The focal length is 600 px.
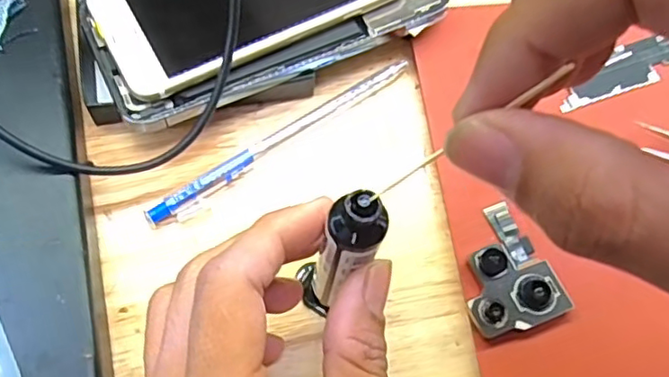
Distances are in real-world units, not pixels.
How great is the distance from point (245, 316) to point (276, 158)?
0.412 feet

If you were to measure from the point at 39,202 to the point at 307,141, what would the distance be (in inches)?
4.56

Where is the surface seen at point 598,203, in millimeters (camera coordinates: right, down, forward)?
(46, 3, 110)

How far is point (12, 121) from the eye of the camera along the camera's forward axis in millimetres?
242

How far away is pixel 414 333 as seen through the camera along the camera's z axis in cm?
24.3

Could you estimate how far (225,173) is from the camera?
260 millimetres

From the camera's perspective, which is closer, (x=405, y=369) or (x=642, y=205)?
(x=642, y=205)

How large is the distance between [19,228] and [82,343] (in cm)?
5.3

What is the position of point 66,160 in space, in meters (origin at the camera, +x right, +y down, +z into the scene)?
(-0.108, -0.011, 0.236)

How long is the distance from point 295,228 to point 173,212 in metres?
0.09

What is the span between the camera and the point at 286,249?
0.17 meters

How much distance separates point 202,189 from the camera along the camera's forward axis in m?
0.26

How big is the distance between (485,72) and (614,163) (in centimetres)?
3.0

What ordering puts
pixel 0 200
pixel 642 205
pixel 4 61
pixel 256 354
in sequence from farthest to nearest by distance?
pixel 4 61, pixel 0 200, pixel 256 354, pixel 642 205

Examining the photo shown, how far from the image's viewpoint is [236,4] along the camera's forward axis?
0.24 meters

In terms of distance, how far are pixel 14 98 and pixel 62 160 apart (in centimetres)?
3.9

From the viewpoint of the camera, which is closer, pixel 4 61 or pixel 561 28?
pixel 561 28

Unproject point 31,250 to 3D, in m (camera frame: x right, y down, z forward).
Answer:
(-0.115, 0.024, 0.220)

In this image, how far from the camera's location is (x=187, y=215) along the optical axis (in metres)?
0.25

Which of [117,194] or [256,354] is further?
[117,194]

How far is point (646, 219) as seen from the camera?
10.7 centimetres

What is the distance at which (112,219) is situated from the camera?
251mm

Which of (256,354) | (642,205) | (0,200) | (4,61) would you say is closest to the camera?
(642,205)
